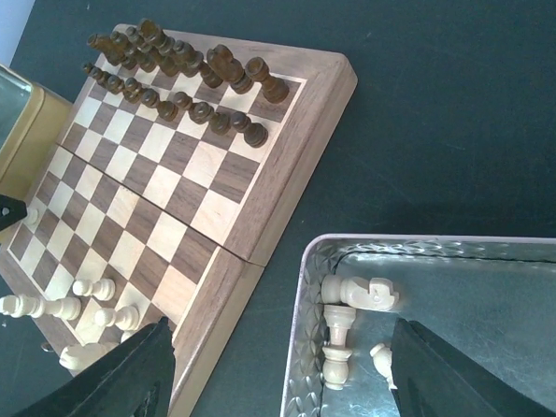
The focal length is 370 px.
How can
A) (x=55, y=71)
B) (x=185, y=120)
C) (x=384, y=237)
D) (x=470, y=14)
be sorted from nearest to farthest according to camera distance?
(x=384, y=237)
(x=470, y=14)
(x=185, y=120)
(x=55, y=71)

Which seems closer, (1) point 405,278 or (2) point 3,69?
(1) point 405,278

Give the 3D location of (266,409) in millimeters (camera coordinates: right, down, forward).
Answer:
(-7, 119, 213)

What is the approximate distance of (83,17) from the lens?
1.617ft

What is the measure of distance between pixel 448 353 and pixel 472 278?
0.13 meters

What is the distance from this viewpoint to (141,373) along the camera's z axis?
7.3cm

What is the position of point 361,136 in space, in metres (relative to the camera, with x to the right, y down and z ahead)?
(0.053, -0.046, 0.235)

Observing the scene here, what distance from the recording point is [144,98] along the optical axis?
0.28 meters

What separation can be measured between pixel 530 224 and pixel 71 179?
36.0 cm

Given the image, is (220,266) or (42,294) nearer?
(220,266)

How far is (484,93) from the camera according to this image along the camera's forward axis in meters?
0.20

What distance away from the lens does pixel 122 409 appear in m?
0.07

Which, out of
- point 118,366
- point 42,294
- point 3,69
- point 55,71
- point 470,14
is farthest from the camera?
point 55,71

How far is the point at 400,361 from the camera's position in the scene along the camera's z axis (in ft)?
0.29

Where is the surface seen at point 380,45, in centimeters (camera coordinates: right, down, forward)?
(6.9, -10.9, 24.7)

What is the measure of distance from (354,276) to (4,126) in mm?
542

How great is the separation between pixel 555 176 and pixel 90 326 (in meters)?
0.31

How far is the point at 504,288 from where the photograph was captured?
17.2cm

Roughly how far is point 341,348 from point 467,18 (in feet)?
0.68

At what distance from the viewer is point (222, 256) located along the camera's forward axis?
9.02 inches

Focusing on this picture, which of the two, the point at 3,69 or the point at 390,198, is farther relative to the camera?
the point at 3,69

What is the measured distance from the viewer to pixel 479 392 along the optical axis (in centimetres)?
5.7

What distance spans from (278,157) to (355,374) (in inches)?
5.22
